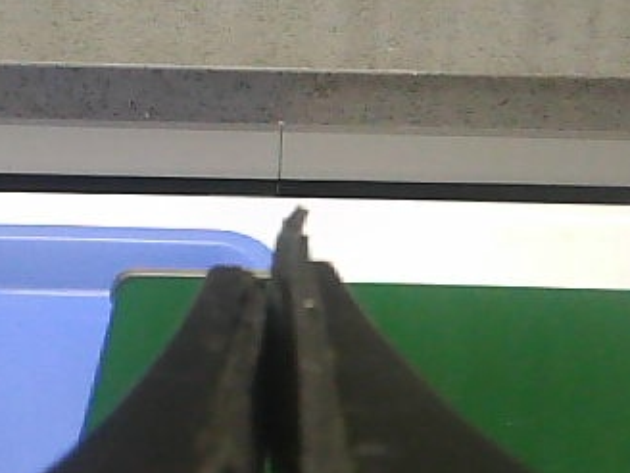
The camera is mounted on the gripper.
Along the camera's viewing axis, the point at <131, 331> is forty-one centimetres out.
The point at <469, 366> lies at roughly forty-one centimetres from the camera.
The point at <296, 404> sits nine centimetres from the camera.
